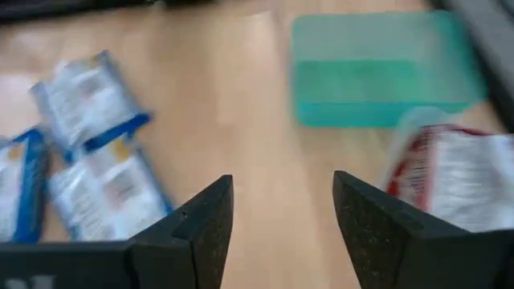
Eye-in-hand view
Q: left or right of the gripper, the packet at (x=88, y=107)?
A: Left.
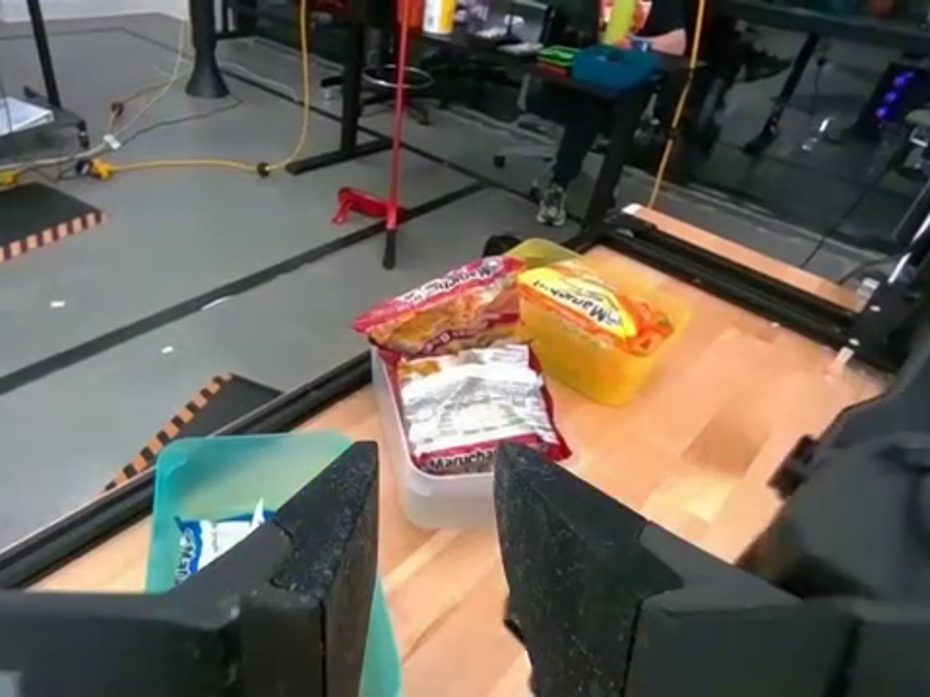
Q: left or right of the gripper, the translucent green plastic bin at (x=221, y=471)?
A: Left.
